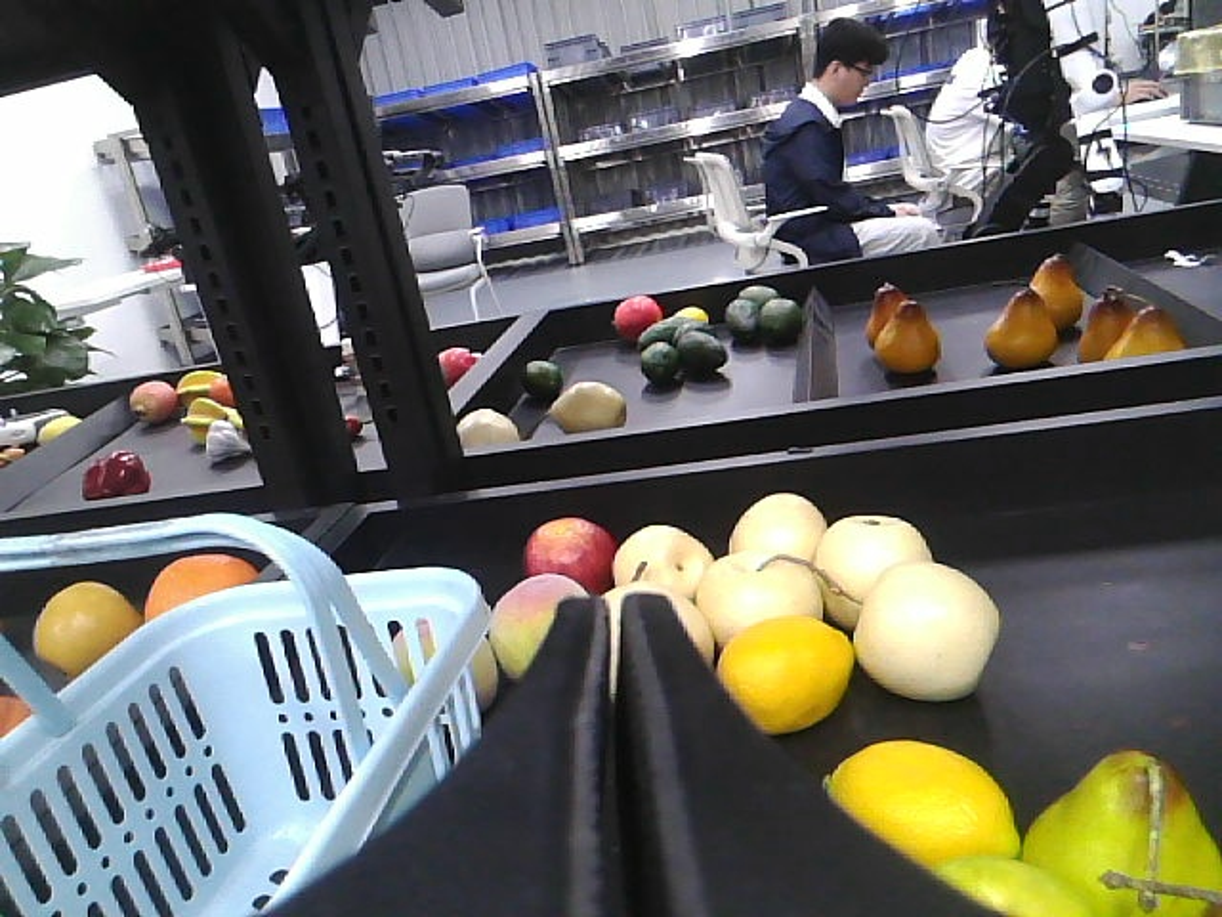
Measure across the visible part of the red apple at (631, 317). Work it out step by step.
True size: about 7.5 cm
Edge pixels: (617, 330), (652, 300)
Size in pixels = sqrt((652 - 617)^2 + (330 - 300)^2) = 46 px
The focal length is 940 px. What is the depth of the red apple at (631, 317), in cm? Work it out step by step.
Depth = focal length * true size / size in pixels = 940 * 7.5 / 46 = 153.3 cm
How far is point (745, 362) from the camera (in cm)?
134.7
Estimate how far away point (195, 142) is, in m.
0.828
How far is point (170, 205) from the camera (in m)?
0.839
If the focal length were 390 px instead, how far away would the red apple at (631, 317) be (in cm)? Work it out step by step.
Depth = focal length * true size / size in pixels = 390 * 7.5 / 46 = 63.6 cm
